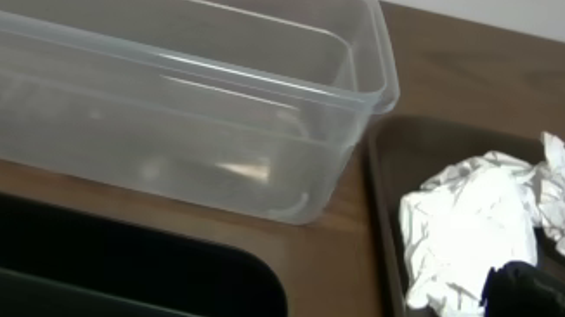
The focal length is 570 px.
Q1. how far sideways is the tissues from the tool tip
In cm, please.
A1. Right: 13.5 centimetres.

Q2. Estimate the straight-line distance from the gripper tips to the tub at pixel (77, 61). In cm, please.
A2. Approx. 18.5 centimetres.

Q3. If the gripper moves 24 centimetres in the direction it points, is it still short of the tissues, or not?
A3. No.

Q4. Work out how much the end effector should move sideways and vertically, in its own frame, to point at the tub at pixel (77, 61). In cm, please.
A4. Left: 6.5 centimetres, then down: 2.7 centimetres.

